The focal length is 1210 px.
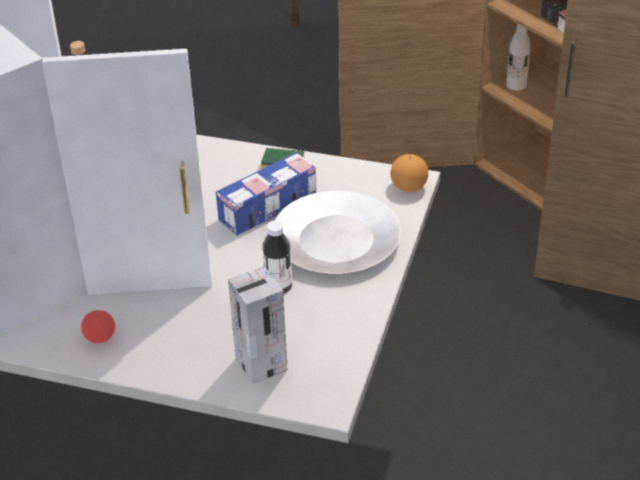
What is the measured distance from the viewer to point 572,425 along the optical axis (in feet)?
9.720

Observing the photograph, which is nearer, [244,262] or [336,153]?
[244,262]

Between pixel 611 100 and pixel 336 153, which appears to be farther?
pixel 336 153

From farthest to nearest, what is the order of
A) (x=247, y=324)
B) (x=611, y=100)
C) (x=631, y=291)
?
1. (x=631, y=291)
2. (x=611, y=100)
3. (x=247, y=324)

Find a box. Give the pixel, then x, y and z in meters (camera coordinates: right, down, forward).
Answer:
(265, 193), at (-0.112, -0.095, 2.490)

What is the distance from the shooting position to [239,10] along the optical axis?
4.548 m

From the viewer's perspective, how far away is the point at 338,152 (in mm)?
3846

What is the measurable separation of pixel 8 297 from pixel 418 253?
4.882 ft

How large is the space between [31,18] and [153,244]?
52.5 centimetres

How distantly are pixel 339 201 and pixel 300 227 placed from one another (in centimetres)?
11.0

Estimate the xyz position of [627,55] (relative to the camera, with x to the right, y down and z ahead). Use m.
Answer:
(0.722, -0.433, 2.851)

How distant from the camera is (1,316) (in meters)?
2.264

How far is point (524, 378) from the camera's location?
121.47 inches

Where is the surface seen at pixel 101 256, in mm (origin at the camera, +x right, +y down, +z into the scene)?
(-416, 31, 2310)

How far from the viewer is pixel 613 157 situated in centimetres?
303.9

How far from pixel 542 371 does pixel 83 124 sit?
4.896 ft

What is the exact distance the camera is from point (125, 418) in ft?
9.882

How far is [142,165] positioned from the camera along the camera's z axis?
218.1 cm
